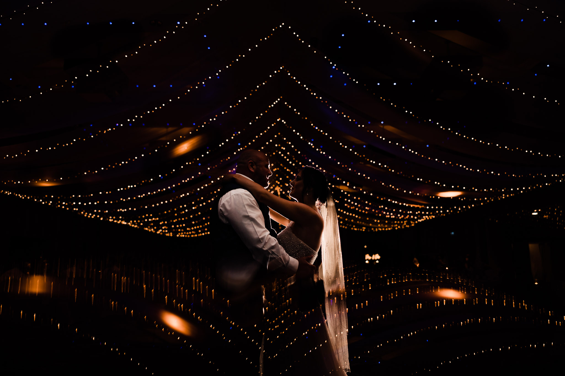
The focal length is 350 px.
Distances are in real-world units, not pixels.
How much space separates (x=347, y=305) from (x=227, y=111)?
2.19 meters

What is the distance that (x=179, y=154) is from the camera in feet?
13.6

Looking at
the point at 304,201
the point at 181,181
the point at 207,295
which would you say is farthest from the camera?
the point at 181,181

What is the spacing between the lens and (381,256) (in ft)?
45.6

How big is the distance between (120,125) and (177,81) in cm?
86

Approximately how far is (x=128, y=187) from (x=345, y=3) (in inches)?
148

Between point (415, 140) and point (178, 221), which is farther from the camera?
point (178, 221)

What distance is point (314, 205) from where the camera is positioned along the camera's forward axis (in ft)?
7.67

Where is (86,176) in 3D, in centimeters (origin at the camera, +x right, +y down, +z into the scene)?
(-241, -14, 432)

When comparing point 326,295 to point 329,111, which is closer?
point 326,295

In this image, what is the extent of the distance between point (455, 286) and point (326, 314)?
13.1 feet

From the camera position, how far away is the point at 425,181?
5.10 metres

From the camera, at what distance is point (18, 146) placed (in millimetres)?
3420

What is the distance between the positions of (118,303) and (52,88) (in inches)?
69.3

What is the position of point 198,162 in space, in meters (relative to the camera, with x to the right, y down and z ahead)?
(-1.08, -0.33, 4.49)

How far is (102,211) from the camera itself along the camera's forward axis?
648 centimetres

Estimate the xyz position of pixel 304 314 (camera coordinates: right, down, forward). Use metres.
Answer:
(0.11, 0.66, 1.81)

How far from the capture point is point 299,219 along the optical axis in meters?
2.11

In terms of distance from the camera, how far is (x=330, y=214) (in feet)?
8.87

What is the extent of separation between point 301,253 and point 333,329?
603 mm

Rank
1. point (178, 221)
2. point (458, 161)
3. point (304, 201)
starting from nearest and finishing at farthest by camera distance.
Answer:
point (304, 201)
point (458, 161)
point (178, 221)

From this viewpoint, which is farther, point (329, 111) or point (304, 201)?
point (329, 111)

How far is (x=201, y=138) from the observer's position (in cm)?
398
